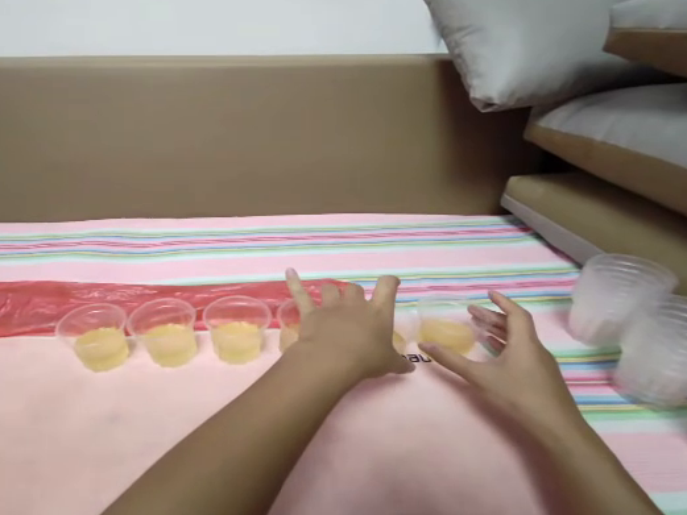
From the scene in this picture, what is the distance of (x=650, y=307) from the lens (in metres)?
0.48

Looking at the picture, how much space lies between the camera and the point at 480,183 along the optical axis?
2.847ft

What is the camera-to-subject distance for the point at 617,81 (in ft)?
1.96

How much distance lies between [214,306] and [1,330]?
0.872ft

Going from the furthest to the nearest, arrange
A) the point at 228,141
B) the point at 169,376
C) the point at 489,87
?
1. the point at 228,141
2. the point at 489,87
3. the point at 169,376

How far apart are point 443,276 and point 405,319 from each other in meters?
0.20

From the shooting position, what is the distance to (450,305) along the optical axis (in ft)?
1.66

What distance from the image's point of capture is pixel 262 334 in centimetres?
47.5

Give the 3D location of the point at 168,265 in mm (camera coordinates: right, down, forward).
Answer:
(-253, 18, 580)

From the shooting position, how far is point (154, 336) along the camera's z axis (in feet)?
1.48

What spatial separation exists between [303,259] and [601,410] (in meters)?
0.37

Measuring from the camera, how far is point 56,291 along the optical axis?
0.49m

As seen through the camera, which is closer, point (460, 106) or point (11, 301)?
point (11, 301)

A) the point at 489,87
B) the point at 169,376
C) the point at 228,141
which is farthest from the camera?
the point at 228,141

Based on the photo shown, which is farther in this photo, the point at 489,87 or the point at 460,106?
the point at 460,106

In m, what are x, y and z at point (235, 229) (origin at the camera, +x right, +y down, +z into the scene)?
(-0.178, -0.059, 0.675)

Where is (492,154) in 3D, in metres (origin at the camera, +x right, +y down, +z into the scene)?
(0.266, -0.256, 0.838)

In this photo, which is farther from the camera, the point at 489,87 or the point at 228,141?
the point at 228,141

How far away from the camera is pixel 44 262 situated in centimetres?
54.5

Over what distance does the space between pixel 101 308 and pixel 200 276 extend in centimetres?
17.1

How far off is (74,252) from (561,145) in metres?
0.74

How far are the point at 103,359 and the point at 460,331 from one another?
14.88 inches

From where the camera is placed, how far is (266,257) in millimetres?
623
